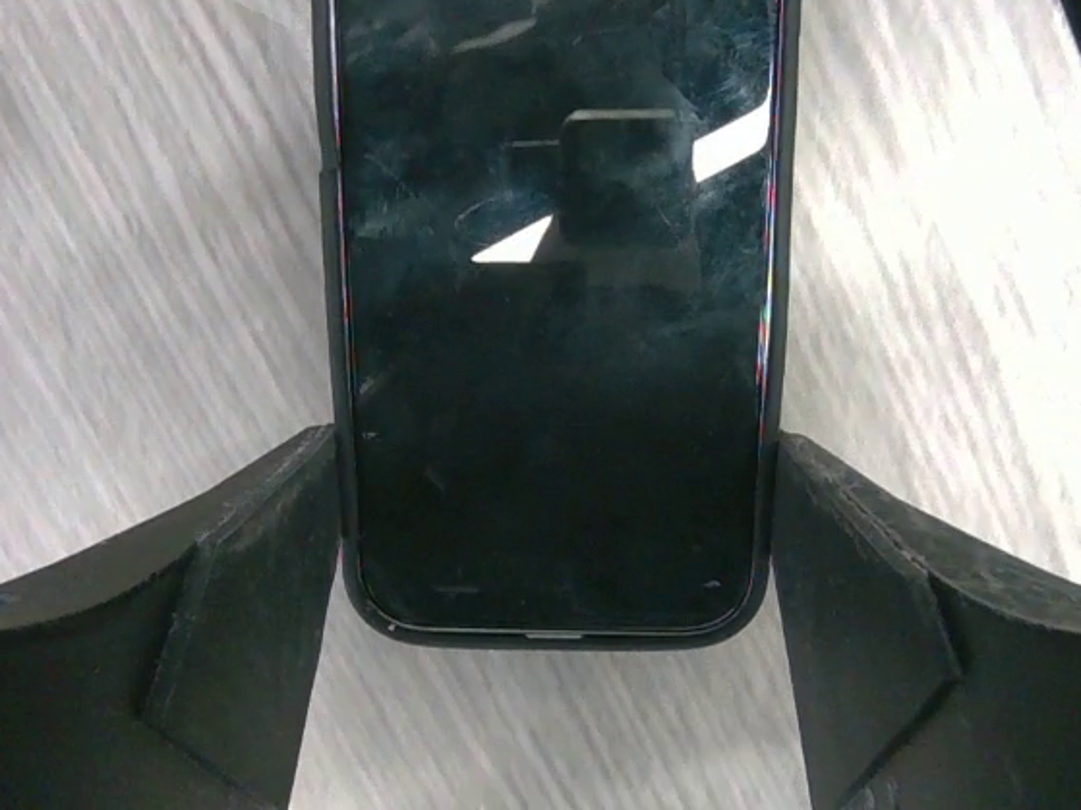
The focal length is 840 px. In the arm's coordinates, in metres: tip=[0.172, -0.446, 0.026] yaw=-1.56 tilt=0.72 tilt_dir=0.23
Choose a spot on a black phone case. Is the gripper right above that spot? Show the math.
Black phone case: pixel (426, 636)
Spot straight below the gripper: (548, 451)
Offset right in the picture ≈ -0.019 m
Offset up in the picture ≈ -0.031 m
Picture right, in the arm's axes = (cos(yaw), sin(yaw)) = (cos(-1.56), sin(-1.56)) = (0.011, -1.000)
Picture up, in the arm's axes = (-sin(yaw), cos(yaw)) = (1.000, 0.011)
Move = offset right * picture right + offset up * picture up = -0.019 * (0.011, -1.000) + (-0.031) * (1.000, 0.011) = (-0.031, 0.019) m
Goal = tip + move = (0.172, -0.446) + (-0.031, 0.019) = (0.141, -0.427) m
Distance to move = sqrt((-0.031)^2 + 0.019^2) = 0.036 m
Lined up (within 0.02 m)? 0.036 >= 0.02, so no
